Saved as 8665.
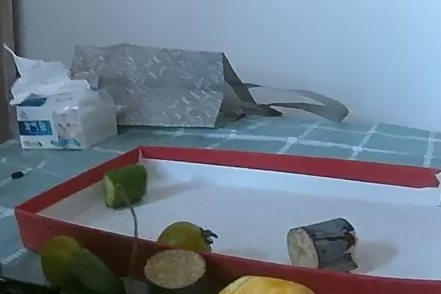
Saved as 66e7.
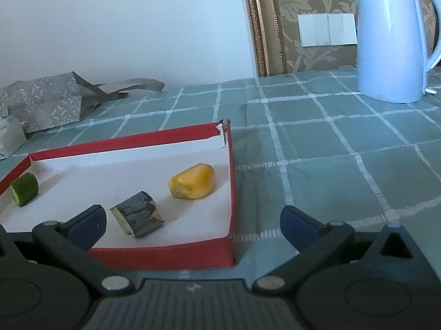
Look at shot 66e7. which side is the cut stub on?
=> left
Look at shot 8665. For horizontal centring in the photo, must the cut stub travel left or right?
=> left
